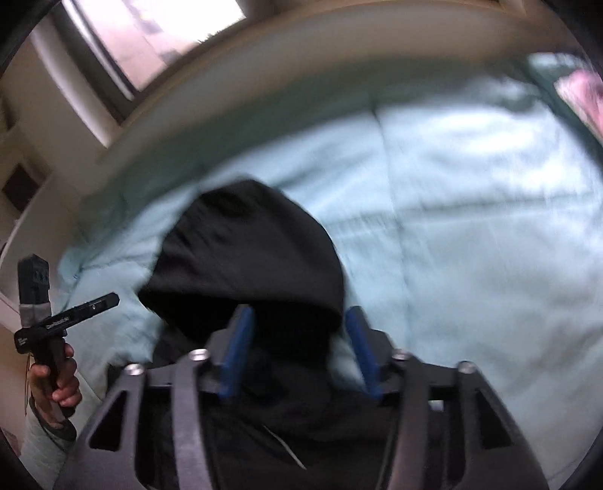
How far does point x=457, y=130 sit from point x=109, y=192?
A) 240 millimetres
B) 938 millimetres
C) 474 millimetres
B)
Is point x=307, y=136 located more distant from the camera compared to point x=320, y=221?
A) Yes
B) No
A)
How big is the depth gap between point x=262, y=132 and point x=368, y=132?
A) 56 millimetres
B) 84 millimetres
B)
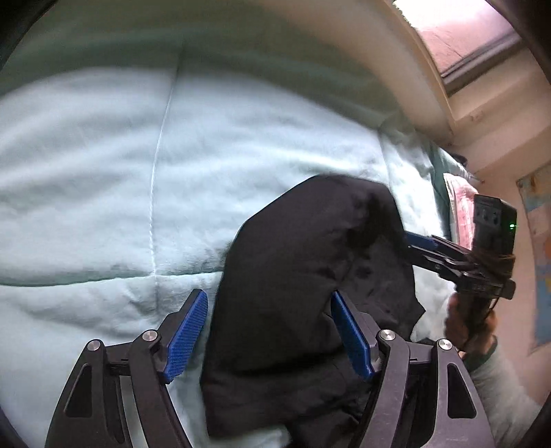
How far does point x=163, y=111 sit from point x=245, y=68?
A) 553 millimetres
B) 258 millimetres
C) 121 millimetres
C)
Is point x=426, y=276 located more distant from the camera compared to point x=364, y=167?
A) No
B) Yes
B)
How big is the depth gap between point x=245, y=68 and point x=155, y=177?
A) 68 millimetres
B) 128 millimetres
A)
